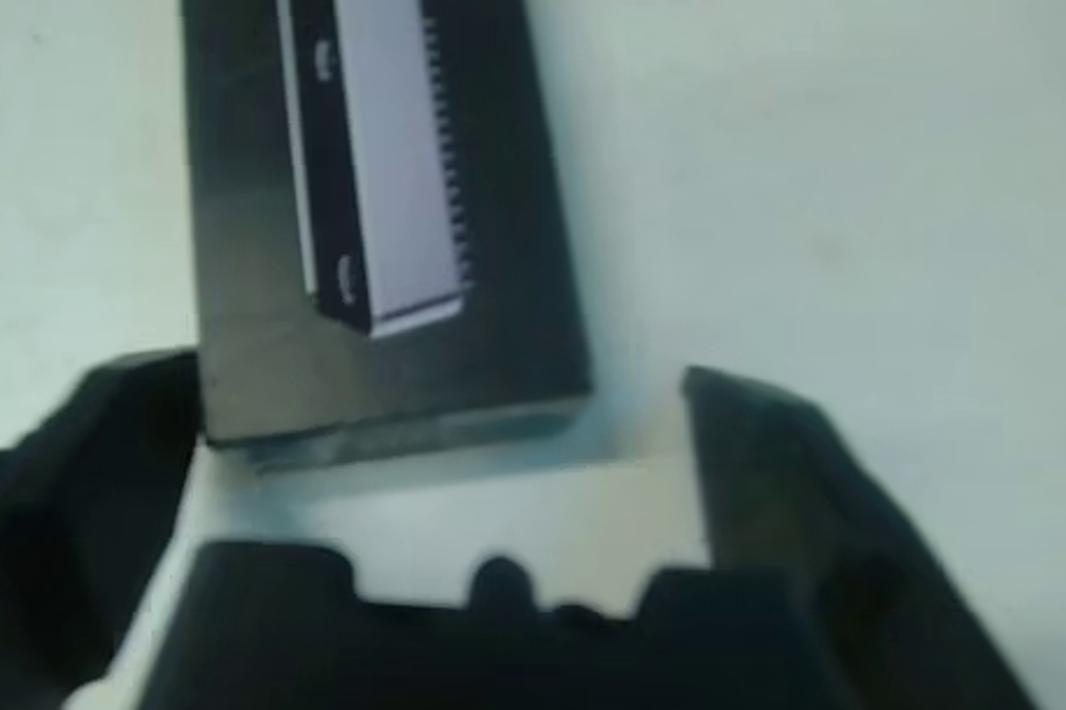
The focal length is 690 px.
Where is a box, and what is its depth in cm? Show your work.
Location: (389, 308)
Endpoints: (192, 169), (550, 149)
Size in the image = sqrt((550 - 192)^2 + (169 - 149)^2) = 359 px
Real size: about 6.2 cm
Distance from the camera = focal length * real size / size in the image = 690 * 6.2 / 359 = 11.9 cm
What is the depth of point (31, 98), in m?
0.153
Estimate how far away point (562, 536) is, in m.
0.120
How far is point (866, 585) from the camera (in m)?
0.072
